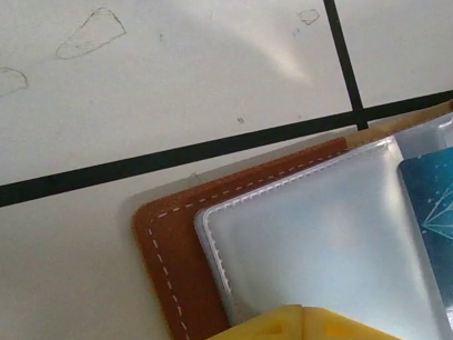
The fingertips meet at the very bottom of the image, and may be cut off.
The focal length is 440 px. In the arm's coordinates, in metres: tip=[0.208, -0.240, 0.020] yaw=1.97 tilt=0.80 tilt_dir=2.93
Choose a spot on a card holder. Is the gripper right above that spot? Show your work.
Card holder: at (165, 257)
Spot straight below the gripper: (270, 321)
Gap right in the image ≈ -0.026 m
Gap up in the image ≈ 0.015 m
Image right, in the arm's axes = (cos(yaw), sin(yaw)) = (cos(1.97), sin(1.97)) = (-0.389, 0.921)
Image up, in the arm's axes = (-sin(yaw), cos(yaw)) = (-0.921, -0.389)
Move = gap right × image right + gap up × image up = -0.026 × (-0.389, 0.921) + 0.015 × (-0.921, -0.389) = (-0.004, -0.030) m
New position = tip + move = (0.208, -0.240) + (-0.004, -0.030) = (0.204, -0.270) m
Length of the move = √((-0.004)² + (-0.030)²) = 0.030 m
Lined up (within 0.02 m)? 0.030 ≥ 0.02, so no
